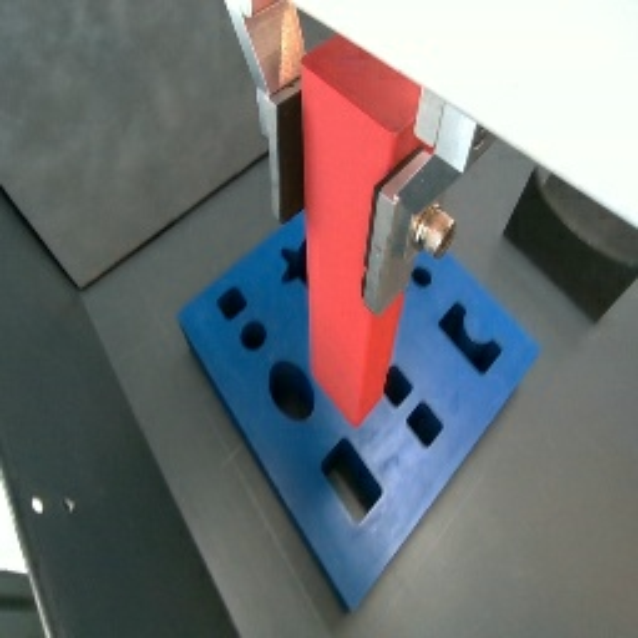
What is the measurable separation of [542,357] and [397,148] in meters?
0.351

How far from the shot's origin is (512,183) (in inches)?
19.16

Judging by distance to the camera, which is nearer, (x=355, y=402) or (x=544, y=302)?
(x=355, y=402)

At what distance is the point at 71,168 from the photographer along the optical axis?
39.3 cm

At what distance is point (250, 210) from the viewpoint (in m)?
0.464

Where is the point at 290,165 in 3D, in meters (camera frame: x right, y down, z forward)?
(-0.008, -0.045, 0.149)

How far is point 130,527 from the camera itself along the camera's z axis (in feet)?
0.853

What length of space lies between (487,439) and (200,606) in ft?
0.860

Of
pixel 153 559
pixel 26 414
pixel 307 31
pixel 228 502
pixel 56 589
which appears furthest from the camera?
pixel 307 31

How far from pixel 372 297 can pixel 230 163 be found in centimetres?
38.5

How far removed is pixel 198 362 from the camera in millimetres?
382

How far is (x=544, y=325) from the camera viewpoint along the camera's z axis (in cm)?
40.4

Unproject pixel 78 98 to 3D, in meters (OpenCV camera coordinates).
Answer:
(-0.234, -0.168, 0.388)

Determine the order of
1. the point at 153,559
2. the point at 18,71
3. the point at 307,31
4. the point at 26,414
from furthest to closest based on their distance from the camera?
the point at 307,31 → the point at 18,71 → the point at 153,559 → the point at 26,414

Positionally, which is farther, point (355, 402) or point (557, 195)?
point (557, 195)

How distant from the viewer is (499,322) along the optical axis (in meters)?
0.347

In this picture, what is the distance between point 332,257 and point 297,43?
61 mm

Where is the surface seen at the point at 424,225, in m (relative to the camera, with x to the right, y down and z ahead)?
(0.034, -0.022, 0.117)

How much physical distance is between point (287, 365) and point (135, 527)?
0.145 meters

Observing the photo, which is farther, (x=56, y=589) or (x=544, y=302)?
(x=544, y=302)

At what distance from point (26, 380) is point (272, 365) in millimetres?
172

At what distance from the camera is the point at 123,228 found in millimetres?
423

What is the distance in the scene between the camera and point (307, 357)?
0.331 metres
